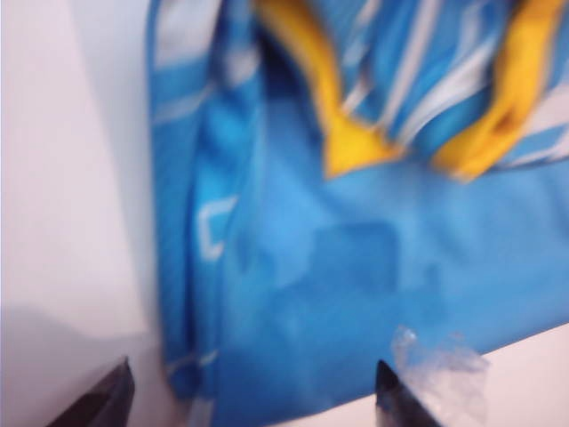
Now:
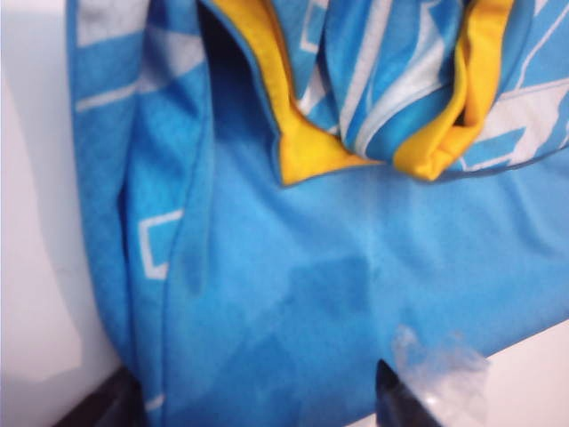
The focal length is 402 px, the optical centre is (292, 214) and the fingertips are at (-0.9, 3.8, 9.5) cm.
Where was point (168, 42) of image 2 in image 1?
[228, 58]
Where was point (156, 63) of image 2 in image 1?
[217, 76]
